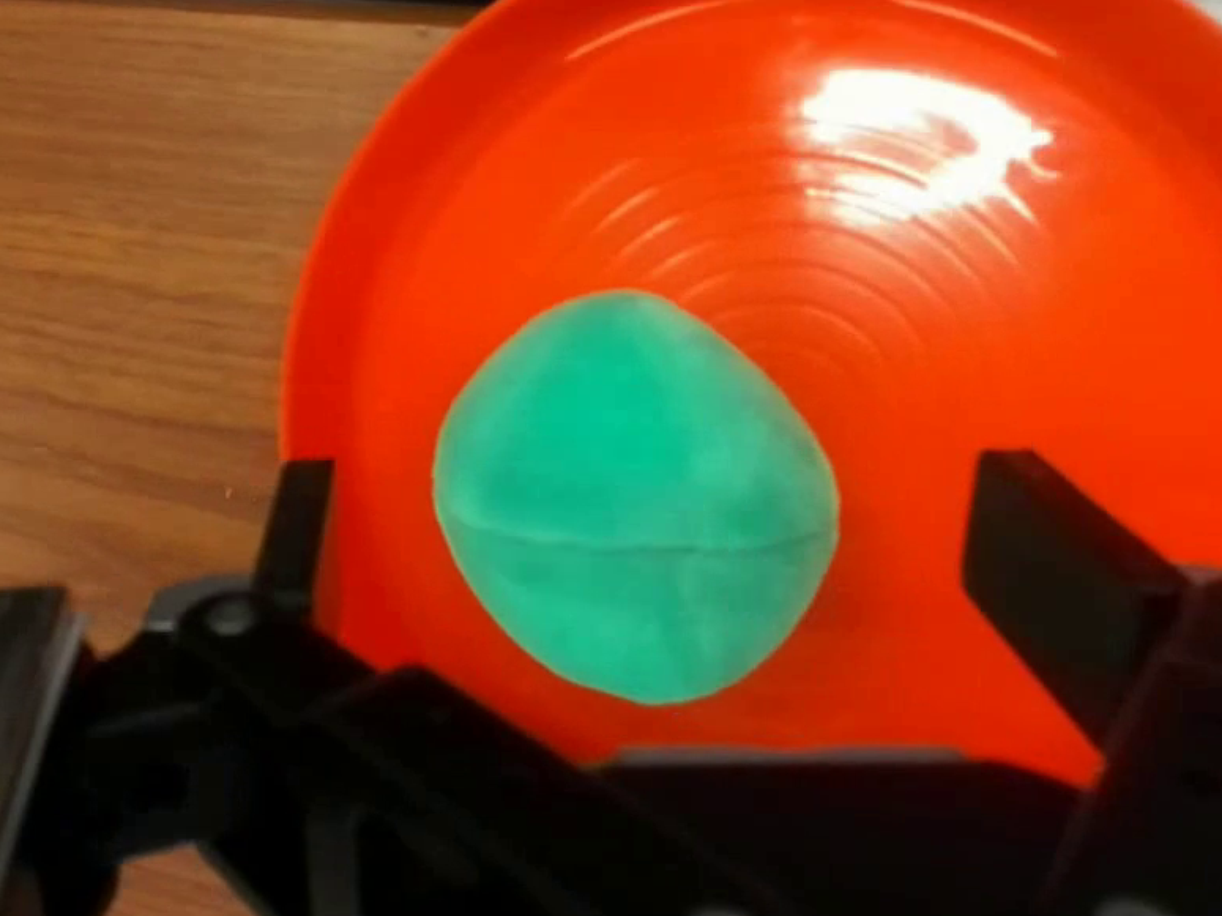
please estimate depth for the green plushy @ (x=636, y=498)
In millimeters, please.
roughly 174 mm
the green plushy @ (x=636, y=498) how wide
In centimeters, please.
roughly 6.5 cm
